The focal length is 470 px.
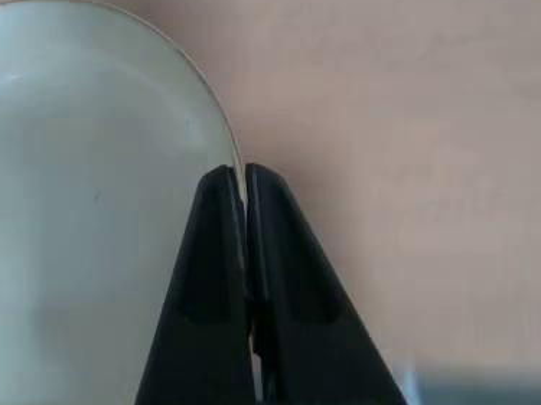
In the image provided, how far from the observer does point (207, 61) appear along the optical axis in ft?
0.701

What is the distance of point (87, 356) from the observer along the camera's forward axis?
146 millimetres

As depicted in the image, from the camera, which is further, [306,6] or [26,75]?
[306,6]

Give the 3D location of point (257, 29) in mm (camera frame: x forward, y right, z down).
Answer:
(218, -6, -80)

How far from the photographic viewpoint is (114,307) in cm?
14.9

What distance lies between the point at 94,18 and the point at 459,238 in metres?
0.151

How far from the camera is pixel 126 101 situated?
0.155 meters

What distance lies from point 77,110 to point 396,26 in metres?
0.142

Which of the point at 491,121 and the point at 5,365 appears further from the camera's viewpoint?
the point at 491,121

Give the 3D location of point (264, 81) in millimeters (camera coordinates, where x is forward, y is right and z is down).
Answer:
(209, -3, -54)

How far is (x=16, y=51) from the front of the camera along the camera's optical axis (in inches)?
6.06

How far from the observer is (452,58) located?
0.686 feet

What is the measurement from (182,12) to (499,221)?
164 millimetres

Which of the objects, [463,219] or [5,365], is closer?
[5,365]

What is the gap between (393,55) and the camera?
21.1 centimetres

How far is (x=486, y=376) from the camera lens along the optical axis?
0.178 m

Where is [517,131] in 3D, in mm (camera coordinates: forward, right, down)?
(198, 95, -28)

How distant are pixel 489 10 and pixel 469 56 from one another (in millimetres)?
25

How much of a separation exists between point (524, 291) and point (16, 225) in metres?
0.181

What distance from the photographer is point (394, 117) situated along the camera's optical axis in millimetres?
202

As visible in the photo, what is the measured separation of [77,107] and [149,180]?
0.038 metres
